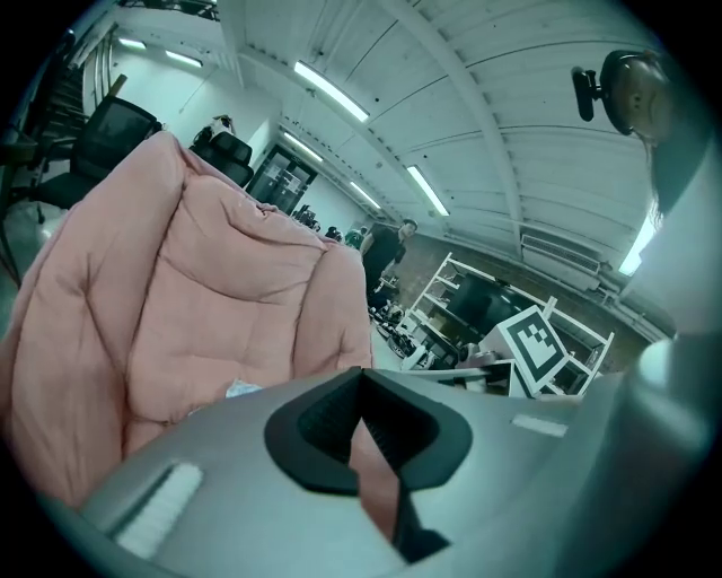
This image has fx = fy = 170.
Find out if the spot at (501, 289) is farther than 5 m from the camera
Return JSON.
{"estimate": false}
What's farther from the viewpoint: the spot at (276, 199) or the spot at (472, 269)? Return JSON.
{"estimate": "spot at (276, 199)"}
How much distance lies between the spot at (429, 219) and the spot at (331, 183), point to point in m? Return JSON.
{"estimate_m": 3.04}
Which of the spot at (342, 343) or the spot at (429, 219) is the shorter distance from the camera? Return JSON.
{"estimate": "spot at (342, 343)"}
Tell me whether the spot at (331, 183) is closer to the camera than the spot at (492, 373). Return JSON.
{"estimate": false}
